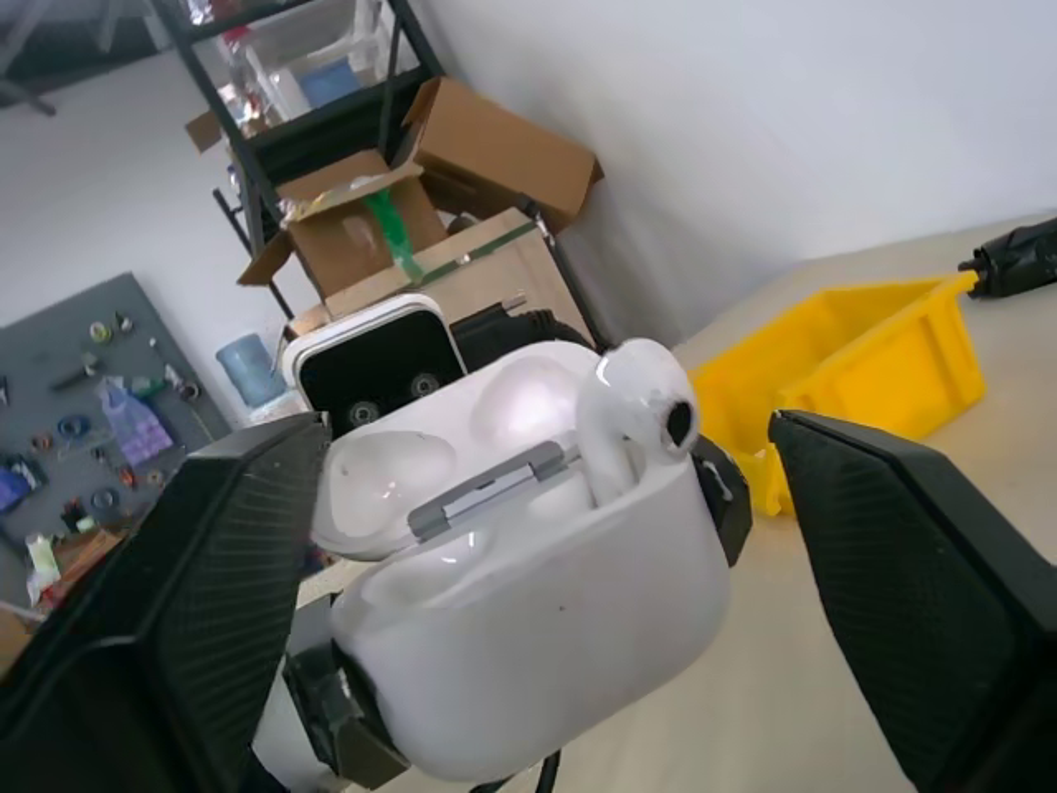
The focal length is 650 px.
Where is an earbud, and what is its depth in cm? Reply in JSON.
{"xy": [636, 397], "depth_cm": 8.6}
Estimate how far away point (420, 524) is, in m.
0.101
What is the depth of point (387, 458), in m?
0.113
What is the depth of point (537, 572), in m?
0.083
